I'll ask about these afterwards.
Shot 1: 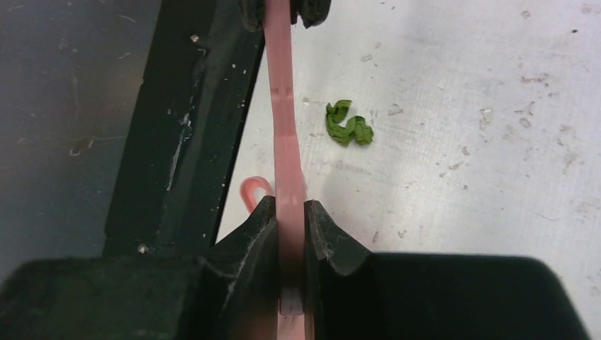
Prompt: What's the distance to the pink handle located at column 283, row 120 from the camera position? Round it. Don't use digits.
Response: twelve centimetres

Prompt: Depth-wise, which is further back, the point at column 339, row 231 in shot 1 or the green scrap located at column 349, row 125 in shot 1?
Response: the green scrap located at column 349, row 125 in shot 1

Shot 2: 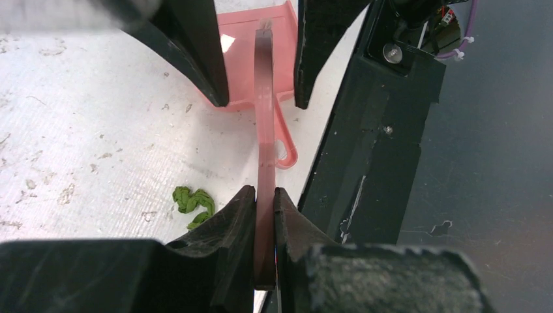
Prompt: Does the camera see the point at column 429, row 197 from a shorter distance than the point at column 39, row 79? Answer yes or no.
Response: no

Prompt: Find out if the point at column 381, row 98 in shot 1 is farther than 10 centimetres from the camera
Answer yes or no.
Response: yes

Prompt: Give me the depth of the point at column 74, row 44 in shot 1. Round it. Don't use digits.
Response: thirty-nine centimetres

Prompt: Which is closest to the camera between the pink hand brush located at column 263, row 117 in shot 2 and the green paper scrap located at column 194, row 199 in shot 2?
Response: the pink hand brush

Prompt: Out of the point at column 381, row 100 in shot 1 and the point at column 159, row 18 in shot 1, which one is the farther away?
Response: the point at column 159, row 18 in shot 1

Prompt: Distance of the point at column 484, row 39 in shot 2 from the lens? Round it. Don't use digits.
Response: forty-four centimetres

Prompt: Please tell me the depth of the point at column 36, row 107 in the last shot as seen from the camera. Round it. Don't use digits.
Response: twenty-eight centimetres

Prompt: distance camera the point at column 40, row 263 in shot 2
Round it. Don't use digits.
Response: three centimetres

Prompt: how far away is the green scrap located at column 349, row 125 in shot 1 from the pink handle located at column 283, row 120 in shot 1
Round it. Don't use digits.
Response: seventeen centimetres

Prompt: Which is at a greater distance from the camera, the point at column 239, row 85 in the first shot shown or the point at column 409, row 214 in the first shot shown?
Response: the point at column 239, row 85 in the first shot shown

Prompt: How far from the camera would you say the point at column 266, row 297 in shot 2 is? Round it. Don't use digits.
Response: thirty-one centimetres

